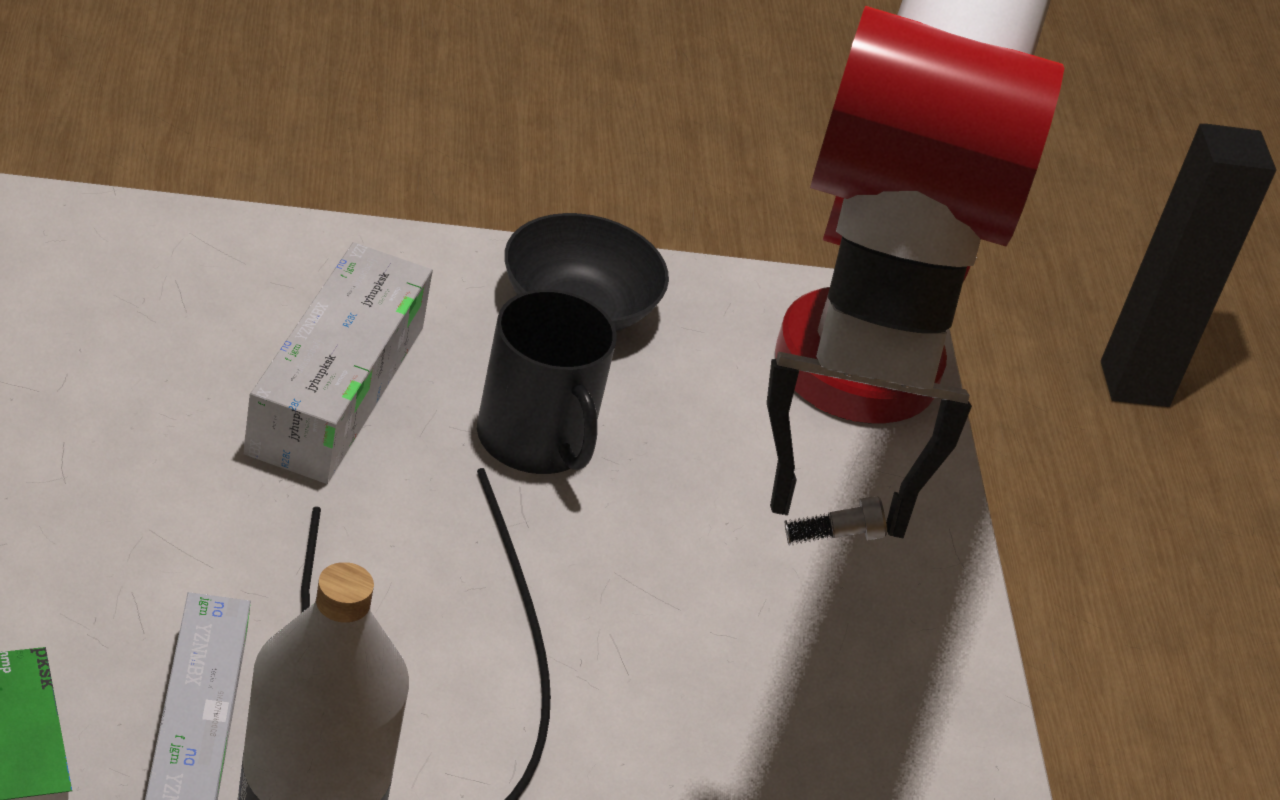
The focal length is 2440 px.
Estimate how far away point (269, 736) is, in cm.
136.5
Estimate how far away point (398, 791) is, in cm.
162.2
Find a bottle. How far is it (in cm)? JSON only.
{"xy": [326, 700], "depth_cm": 134.2}
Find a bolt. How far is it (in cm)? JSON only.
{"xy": [841, 523], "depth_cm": 142.3}
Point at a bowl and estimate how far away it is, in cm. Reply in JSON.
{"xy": [589, 263], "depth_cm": 205.2}
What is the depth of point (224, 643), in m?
1.640
